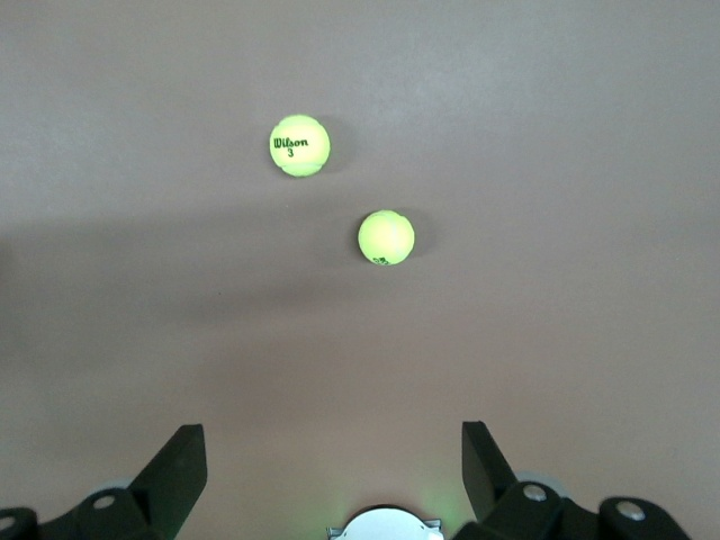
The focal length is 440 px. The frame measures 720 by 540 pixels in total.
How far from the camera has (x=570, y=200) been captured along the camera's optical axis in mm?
552

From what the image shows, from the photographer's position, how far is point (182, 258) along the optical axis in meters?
0.574

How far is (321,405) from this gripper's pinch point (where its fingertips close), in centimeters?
49.8

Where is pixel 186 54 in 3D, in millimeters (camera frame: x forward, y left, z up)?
(502, 205, 253)

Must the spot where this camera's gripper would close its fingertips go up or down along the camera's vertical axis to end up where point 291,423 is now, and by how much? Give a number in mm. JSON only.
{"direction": "down", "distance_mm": 167}

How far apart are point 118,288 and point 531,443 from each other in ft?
2.099

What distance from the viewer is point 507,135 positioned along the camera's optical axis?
1.736 feet

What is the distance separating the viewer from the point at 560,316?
1.966 ft

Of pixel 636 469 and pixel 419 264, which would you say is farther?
pixel 636 469

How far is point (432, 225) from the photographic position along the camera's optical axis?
0.562 m

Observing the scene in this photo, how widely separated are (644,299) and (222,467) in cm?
66.4

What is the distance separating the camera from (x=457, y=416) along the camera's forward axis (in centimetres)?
64.6

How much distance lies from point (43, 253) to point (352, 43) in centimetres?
48.2

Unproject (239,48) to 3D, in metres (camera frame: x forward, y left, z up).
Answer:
(0.501, 0.143, 0.259)

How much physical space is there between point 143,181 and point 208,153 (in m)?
0.092

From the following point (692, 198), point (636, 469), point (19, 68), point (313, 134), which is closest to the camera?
point (313, 134)

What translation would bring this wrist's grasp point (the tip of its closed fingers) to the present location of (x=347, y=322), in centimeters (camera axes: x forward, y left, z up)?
(43.7, 1.0, -1.0)

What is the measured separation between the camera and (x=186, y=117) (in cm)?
52.3

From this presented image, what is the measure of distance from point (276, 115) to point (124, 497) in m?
0.485

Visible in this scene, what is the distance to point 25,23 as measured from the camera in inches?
19.41

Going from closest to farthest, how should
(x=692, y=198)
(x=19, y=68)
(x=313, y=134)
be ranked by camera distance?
(x=313, y=134)
(x=19, y=68)
(x=692, y=198)

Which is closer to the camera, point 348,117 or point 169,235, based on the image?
point 348,117

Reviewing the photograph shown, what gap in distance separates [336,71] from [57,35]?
1.058 feet

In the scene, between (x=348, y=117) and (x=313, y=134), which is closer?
(x=313, y=134)

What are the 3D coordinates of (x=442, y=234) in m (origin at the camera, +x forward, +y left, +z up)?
(0.566, -0.104, 0.048)

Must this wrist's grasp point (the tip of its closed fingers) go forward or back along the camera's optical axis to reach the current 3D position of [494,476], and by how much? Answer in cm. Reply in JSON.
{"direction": "back", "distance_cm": 4.9}

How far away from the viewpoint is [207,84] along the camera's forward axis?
0.512m
